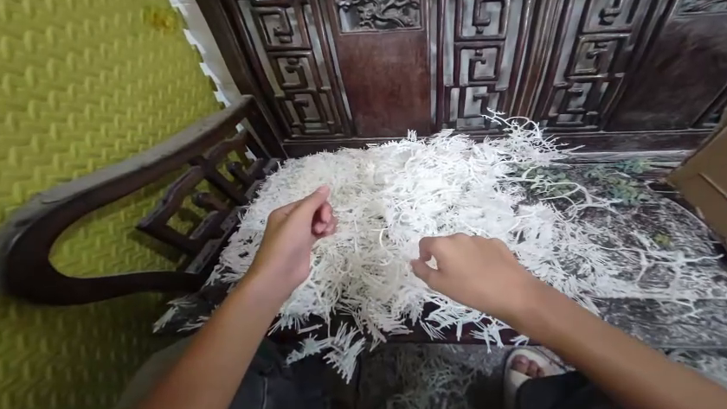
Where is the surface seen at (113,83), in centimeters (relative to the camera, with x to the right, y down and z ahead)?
(-35.3, -23.2, 42.0)

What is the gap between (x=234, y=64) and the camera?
55.3 cm

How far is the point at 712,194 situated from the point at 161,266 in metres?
1.04

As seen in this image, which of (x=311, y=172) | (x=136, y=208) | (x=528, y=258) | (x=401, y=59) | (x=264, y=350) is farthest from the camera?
(x=311, y=172)

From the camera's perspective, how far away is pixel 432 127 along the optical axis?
615 mm

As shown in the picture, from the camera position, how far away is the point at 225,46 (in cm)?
52.7

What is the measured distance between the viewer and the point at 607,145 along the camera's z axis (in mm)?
564

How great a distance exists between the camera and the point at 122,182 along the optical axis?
0.39m

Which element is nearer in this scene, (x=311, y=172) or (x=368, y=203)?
(x=368, y=203)

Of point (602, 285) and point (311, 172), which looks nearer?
point (602, 285)

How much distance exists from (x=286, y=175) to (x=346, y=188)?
0.16 meters

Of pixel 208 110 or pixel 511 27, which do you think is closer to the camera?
pixel 511 27

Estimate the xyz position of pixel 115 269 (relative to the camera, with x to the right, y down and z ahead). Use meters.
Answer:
(-0.376, 0.128, 0.503)

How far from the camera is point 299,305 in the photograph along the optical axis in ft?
1.41

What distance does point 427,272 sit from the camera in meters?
0.28

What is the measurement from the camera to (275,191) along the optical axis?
2.063 ft

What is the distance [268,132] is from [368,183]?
0.32m

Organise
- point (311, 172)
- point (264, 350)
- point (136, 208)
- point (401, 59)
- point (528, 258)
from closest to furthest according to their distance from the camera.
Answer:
1. point (264, 350)
2. point (528, 258)
3. point (401, 59)
4. point (136, 208)
5. point (311, 172)

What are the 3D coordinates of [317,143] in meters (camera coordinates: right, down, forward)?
(-0.115, -0.207, 0.701)

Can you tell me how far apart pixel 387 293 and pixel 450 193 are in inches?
9.54

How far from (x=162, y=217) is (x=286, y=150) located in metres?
0.37

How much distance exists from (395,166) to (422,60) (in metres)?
0.28

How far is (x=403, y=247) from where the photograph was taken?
0.40 m
